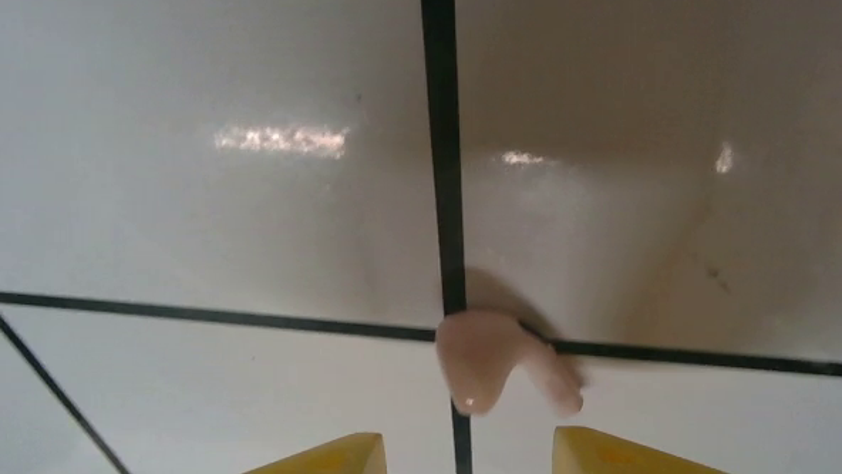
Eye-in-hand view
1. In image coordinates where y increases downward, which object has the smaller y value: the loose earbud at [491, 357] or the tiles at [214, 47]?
The tiles.
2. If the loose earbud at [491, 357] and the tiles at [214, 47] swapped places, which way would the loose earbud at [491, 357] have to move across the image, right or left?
Left.
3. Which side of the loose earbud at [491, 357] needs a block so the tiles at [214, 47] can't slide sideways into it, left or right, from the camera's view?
Left.
